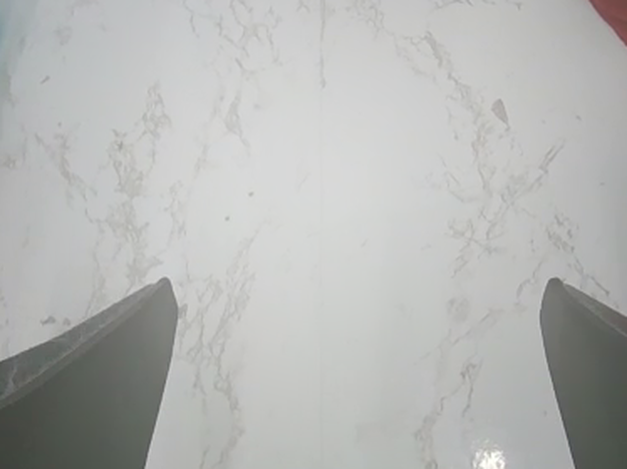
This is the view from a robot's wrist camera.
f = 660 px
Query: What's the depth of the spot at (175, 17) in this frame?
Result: 514 millimetres.
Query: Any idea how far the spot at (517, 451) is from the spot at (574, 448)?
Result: 174 millimetres.
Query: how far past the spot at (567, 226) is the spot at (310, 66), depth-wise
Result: 120 millimetres.
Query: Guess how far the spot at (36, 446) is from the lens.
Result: 92 millimetres.
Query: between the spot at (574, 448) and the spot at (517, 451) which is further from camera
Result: The spot at (517, 451).
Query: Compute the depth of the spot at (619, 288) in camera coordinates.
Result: 280 millimetres.
